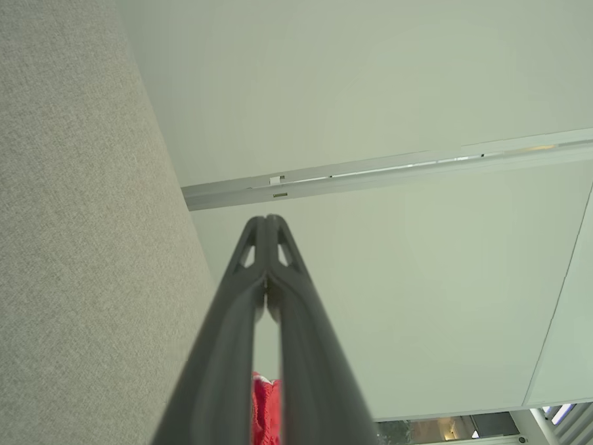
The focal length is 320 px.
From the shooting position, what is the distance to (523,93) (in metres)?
0.65

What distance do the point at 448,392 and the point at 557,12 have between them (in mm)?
1007

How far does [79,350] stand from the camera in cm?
19.4

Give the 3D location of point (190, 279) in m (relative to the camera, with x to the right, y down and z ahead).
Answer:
(-0.141, 0.075, 0.413)

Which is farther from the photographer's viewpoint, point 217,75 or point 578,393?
point 578,393

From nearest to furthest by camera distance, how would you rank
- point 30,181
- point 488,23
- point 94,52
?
point 30,181
point 94,52
point 488,23

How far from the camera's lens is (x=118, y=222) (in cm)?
25.5

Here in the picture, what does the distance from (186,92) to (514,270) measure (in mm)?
869

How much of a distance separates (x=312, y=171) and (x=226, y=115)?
0.741 ft

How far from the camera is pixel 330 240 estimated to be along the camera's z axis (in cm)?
80.3

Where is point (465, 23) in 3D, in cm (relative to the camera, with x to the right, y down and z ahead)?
(30.0, -35.5, 59.1)

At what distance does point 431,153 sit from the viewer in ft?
2.30

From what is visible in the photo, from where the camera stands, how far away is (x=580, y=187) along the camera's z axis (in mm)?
748

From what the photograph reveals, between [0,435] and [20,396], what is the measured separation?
19mm

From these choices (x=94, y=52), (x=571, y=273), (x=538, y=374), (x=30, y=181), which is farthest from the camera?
(x=538, y=374)

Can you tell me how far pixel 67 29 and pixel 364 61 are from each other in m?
0.53

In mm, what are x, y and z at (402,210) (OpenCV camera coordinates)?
(235, -27, 764)

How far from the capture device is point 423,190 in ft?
2.44

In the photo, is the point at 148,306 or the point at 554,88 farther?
the point at 554,88

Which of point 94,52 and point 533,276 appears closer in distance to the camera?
point 94,52

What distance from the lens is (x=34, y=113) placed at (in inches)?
6.80

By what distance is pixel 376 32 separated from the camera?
59.9cm

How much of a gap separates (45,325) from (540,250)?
0.97 meters
